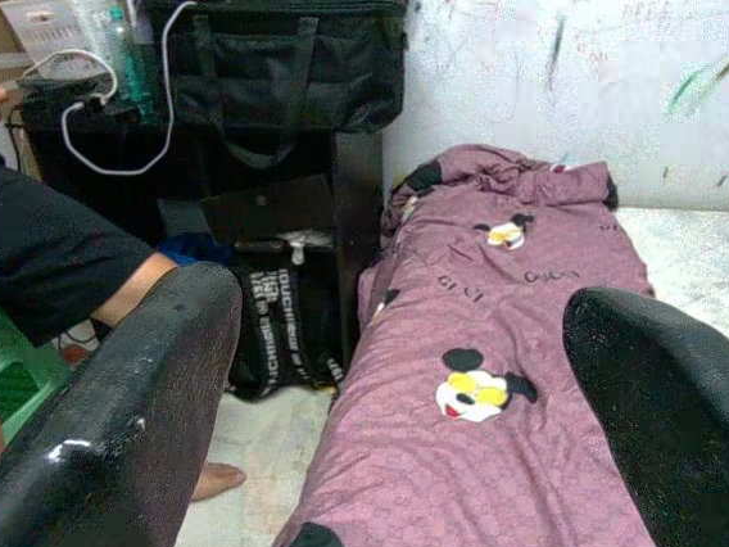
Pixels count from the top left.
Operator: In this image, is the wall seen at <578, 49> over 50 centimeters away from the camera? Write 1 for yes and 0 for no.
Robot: 1
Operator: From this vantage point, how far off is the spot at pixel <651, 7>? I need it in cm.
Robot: Around 105.5 centimeters
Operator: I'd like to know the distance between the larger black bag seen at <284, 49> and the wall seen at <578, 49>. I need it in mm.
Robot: Around 664 millimeters
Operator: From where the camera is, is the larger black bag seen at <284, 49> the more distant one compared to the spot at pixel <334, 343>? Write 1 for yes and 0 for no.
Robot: 0
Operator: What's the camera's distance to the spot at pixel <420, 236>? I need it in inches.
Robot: Around 40.9 inches
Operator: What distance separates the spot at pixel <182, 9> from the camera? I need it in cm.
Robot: Around 88.5 centimeters
